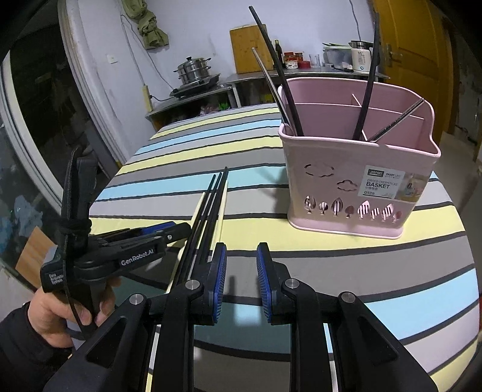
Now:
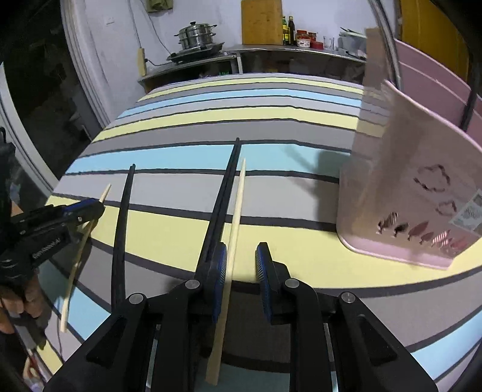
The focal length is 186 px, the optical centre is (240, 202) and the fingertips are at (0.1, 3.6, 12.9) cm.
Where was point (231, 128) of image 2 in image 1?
[223, 159]
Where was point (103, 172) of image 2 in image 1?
[131, 197]
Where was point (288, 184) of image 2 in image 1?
[256, 193]
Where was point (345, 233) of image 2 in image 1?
[291, 217]
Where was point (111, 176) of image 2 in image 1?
[139, 200]
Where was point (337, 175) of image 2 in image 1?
[288, 181]
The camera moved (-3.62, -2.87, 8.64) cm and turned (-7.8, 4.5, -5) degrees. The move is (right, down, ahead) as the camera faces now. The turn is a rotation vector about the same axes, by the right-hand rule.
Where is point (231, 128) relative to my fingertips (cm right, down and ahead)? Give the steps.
Same point in image 1: (223, 159)
Lens distortion: small
Corrected for the turn = (223, 159) rotated by (7.8, -4.5, 5) degrees = (212, 129)
Parallax in x = 212 - 231 = -19 px
Pixels from centre = 212 - 240 = -28 px
Depth = (focal length * move right - pixels from centre * move ahead) / parallax = (186 * (-3.62) - (-28) * 8.64) / (-19) = (-673.32 - (-241.92)) / (-19) = -431.4 / (-19) = 22.7 cm
Right of the camera: about -1.1 cm
Down from the camera: about -9.6 cm
Offset = (right, down, depth) - fingertips = (-1.1, -9.6, 22.7) - (0.1, 3.6, 12.9) = (-1.2, -13.2, 9.8) cm
Between the fingers? no
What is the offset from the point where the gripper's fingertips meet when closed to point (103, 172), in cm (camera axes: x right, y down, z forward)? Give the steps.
Same point in image 1: (131, 197)
Lens distortion: too large to triangulate
Depth: about 22.7 cm
Right of the camera: about -21.2 cm
Down from the camera: about -4.7 cm
Offset = (right, down, depth) - fingertips = (-21.2, -4.7, 22.7) - (0.1, 3.6, 12.9) = (-21.3, -8.3, 9.8) cm
Between the fingers? no
